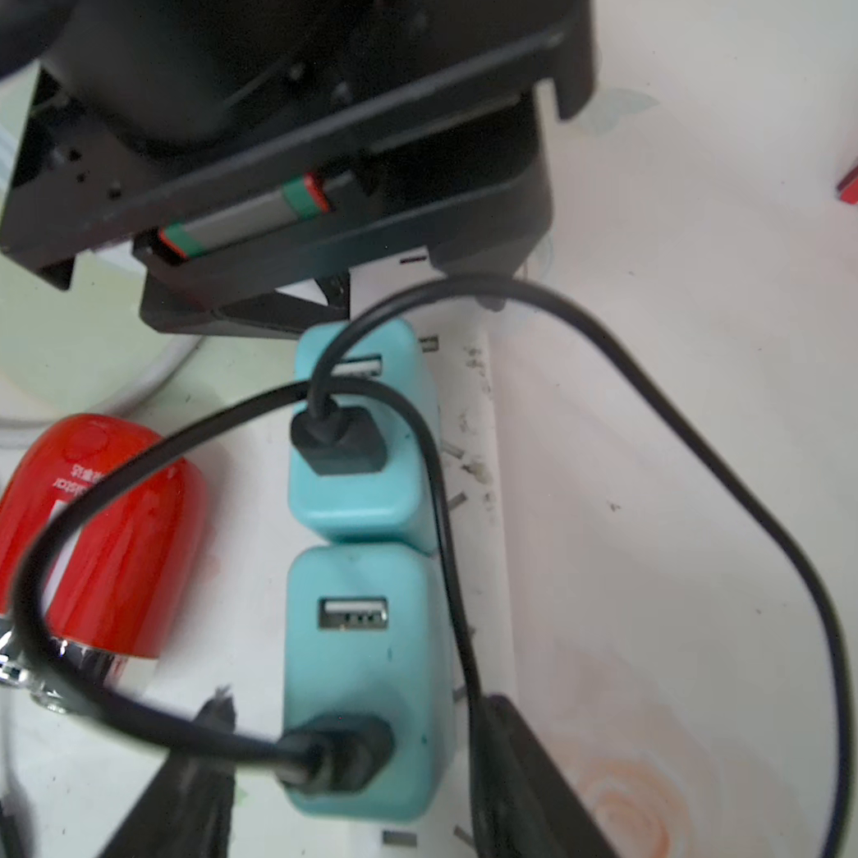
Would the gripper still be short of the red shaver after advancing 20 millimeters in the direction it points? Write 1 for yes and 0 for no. 1
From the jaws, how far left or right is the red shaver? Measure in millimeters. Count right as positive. -62
